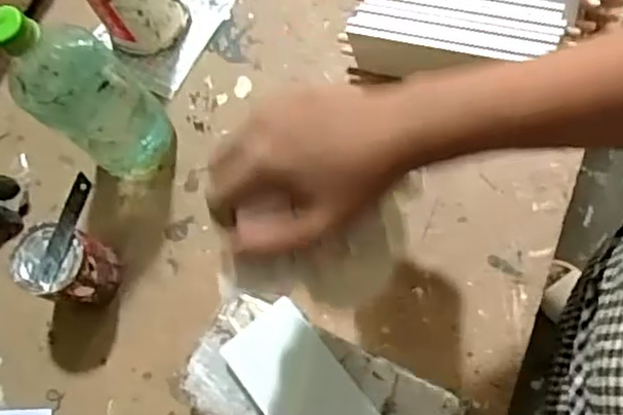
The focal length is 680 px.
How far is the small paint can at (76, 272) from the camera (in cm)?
59.5
